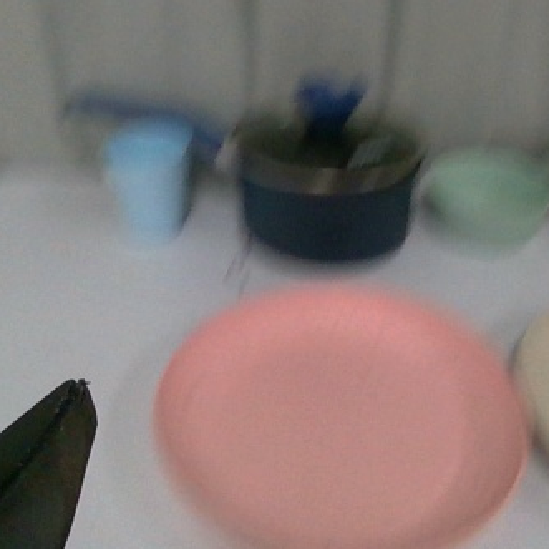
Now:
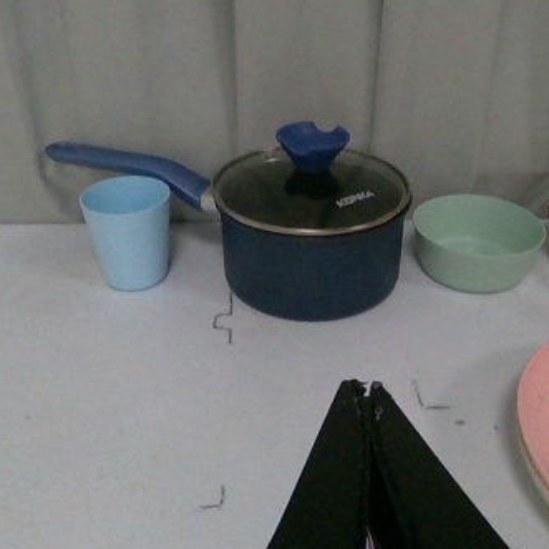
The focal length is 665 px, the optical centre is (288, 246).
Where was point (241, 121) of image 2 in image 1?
[260, 75]
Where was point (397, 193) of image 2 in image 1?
[411, 150]
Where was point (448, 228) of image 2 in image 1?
[459, 188]
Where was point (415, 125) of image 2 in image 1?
[432, 85]
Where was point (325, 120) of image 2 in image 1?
[344, 77]
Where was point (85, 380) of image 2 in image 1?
[104, 319]
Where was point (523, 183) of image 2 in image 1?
[535, 147]
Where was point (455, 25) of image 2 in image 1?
out of view
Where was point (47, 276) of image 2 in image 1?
[68, 220]
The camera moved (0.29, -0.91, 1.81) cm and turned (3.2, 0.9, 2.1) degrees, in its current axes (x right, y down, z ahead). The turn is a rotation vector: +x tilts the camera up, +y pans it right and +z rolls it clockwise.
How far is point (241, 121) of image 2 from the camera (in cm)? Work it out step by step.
Same point in image 1: (260, 75)
Lens distortion: small
Corrected for the turn = (260, 75) rotated by (-3.2, -0.9, -2.1) degrees = (244, 115)
Shift in y = 115 - 121 = -6 px, too small to triangulate
Depth by eye ≈ 61.8 cm
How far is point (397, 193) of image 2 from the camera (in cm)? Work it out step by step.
Same point in image 1: (411, 150)
Lens distortion: small
Corrected for the turn = (411, 150) rotated by (-3.2, -0.9, -2.1) degrees = (397, 184)
Shift in y = 184 - 193 = -9 px, too small to triangulate
Depth by eye ≈ 54.9 cm
